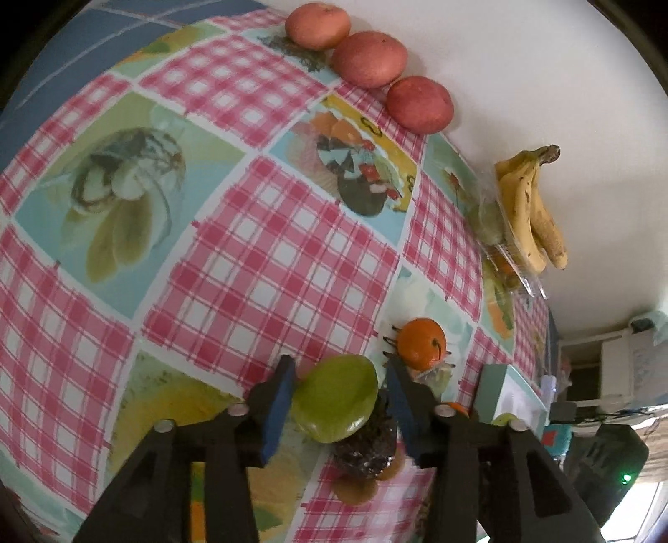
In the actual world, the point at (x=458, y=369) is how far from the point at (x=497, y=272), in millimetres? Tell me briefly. ~168 millimeters
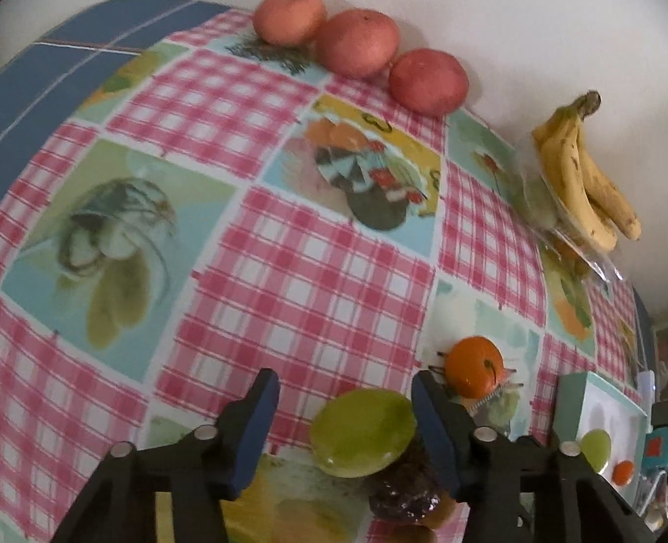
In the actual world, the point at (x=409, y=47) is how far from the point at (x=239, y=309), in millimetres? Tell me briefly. ~337 millimeters
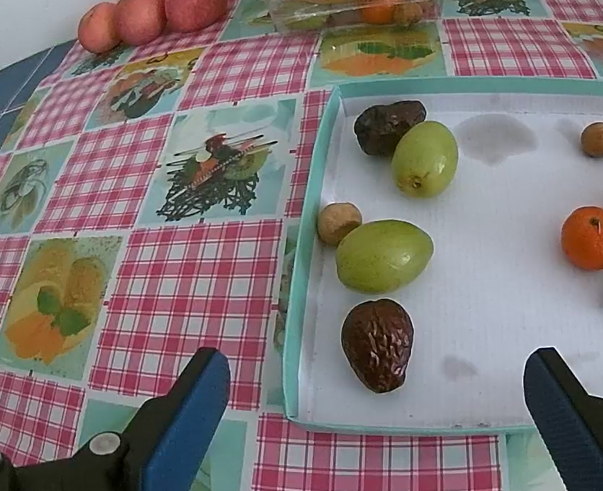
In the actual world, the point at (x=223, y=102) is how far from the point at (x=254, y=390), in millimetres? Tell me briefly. ~249 millimeters
